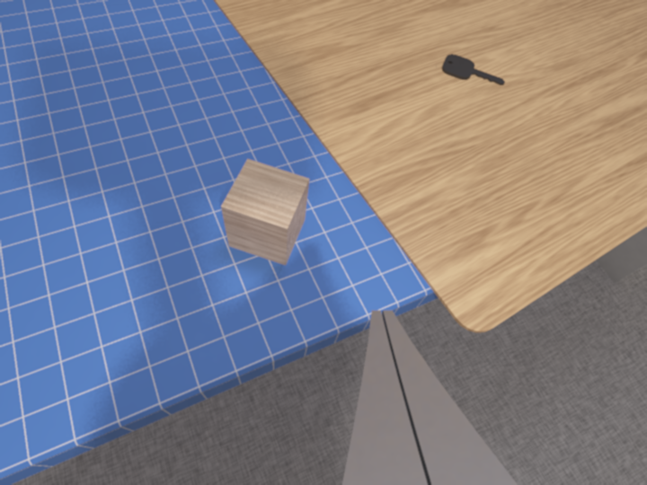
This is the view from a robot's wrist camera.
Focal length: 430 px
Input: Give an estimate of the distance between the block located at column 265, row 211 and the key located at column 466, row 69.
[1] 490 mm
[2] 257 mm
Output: [2] 257 mm
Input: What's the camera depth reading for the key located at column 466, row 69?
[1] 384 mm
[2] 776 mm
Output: [1] 384 mm
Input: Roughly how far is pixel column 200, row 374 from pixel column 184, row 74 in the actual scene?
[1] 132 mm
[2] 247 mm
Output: [2] 247 mm
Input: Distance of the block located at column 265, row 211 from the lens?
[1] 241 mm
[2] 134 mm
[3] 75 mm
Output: [1] 241 mm
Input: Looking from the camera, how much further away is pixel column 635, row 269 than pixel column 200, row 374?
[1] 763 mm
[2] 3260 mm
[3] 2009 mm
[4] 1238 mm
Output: [1] 763 mm
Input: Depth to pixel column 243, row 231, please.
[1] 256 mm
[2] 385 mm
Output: [1] 256 mm
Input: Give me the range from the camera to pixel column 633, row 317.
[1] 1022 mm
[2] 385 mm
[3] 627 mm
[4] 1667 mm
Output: [1] 1022 mm
